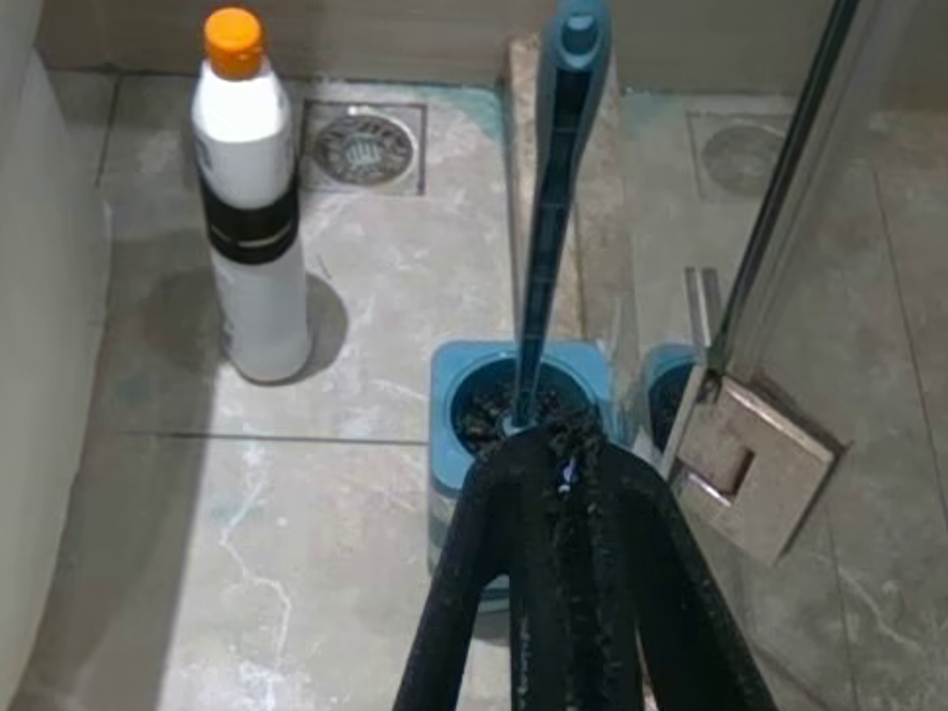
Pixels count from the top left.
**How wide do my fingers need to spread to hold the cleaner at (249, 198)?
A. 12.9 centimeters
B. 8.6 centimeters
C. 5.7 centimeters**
C

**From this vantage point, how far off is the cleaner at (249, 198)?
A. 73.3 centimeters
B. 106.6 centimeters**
A

